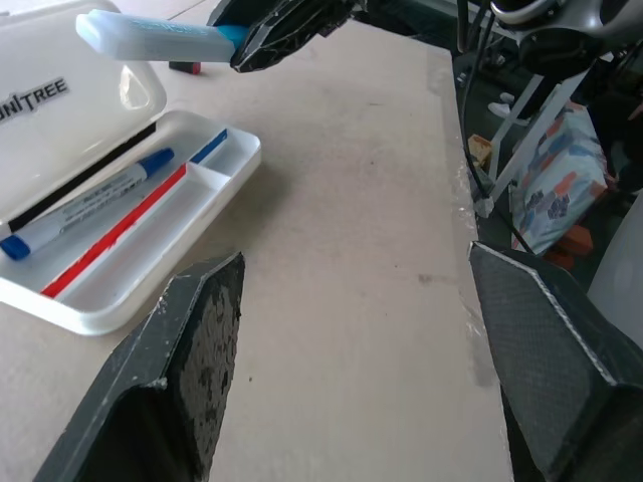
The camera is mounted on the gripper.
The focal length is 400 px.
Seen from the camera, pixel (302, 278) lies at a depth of 24.5 cm.
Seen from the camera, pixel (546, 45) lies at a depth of 29.9 cm.
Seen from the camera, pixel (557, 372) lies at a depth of 6.6 cm.
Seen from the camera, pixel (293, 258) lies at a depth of 25.5 cm.
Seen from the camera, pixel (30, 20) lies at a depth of 23.4 cm.
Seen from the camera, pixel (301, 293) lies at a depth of 23.6 cm.
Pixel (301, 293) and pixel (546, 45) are 26.4 cm apart.
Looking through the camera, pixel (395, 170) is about 35.8 cm away.
